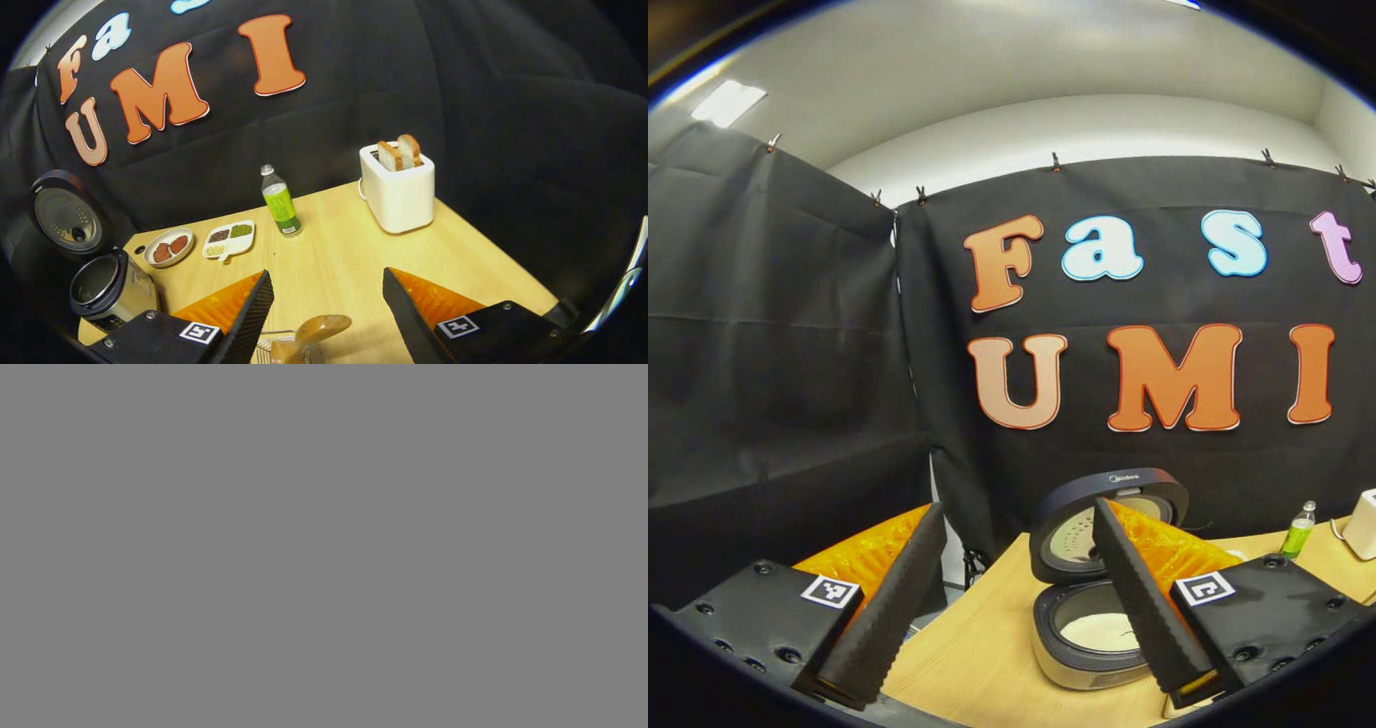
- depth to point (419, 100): 721 millimetres
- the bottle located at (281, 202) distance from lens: 539 millimetres
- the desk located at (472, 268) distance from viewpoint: 324 millimetres
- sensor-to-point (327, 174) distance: 811 millimetres
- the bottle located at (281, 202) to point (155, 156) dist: 559 millimetres
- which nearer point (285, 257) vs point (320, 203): Point (285, 257)
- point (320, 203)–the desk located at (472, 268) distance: 480 millimetres
